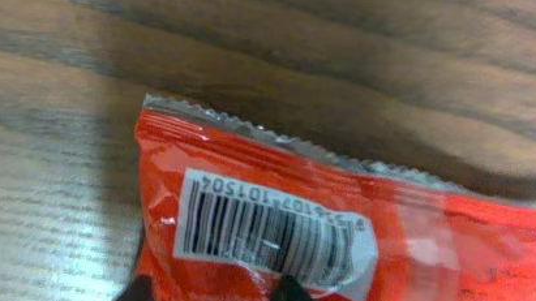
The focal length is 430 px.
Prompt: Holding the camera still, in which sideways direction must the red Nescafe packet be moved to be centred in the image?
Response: left

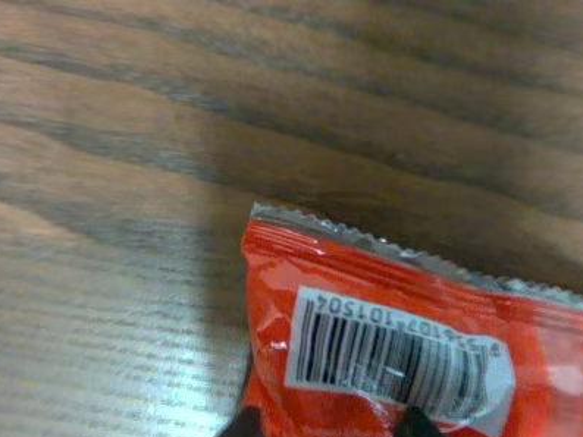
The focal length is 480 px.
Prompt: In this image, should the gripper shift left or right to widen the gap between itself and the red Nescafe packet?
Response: left

